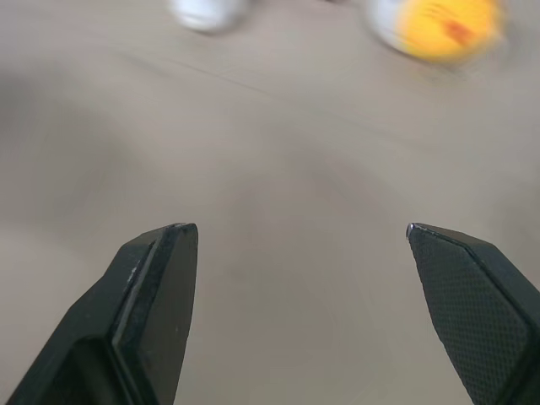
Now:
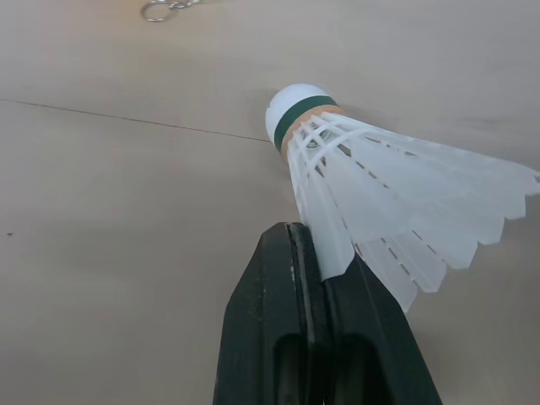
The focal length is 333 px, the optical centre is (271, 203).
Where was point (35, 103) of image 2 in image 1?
[370, 124]
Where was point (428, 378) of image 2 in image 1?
on the gripper
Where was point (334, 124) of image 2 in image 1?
out of view
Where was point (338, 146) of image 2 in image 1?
out of view
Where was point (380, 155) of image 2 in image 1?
out of view
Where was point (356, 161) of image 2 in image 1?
out of view
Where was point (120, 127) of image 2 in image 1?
[424, 150]
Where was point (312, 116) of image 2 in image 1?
out of view
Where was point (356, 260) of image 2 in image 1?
on the gripper
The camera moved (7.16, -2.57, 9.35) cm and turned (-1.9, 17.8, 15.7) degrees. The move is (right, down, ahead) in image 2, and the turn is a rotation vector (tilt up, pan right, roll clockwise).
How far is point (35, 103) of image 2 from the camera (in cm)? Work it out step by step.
Match in image 1: (370, 124)
Lens distortion: small
Corrected for the turn = (370, 124) rotated by (1.9, -17.8, -15.7) degrees = (240, 106)
Disparity in x = 240 − 35 = 205 px
Pixels from centre = 240 − 271 = -31 px
Depth = (focal length × move right − pixels from centre × move ahead) / disparity = (333 × 7.16 − (-31) × 9.35) / 205 = (2384.28 − (-289.85)) / 205 = 2674.13 / 205 = 13.0 cm
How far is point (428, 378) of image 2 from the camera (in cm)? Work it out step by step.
Match in image 1: it moves with the camera, so can't triangulate
Depth by eye ≈ 5.3 cm
